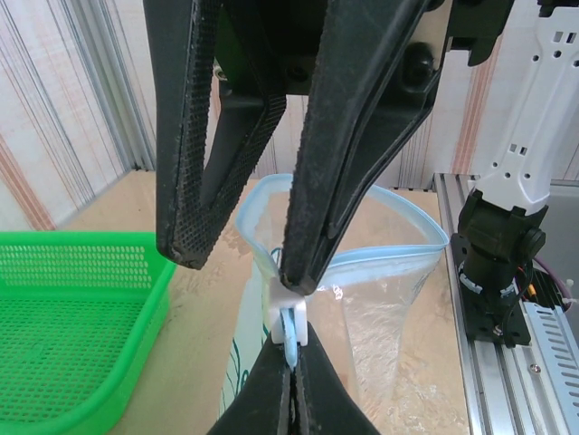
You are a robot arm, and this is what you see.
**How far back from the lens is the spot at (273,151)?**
820 mm

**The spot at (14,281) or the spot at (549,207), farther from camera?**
The spot at (549,207)

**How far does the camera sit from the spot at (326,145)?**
71 mm

